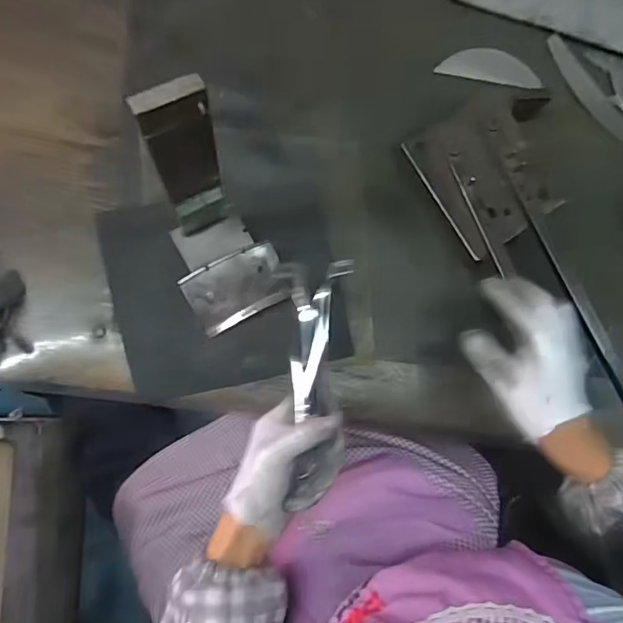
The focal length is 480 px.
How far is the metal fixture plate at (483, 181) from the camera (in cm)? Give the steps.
Opposite edges: (449, 116), (521, 233)
True size ≈ 13.8 cm
Size in pixels = sqrt((521 - 449)^2 + (233 - 116)^2) = 137 px
Depth = focal length * true size / size in pixels = 480 * 13.8 / 137 = 48.4 cm
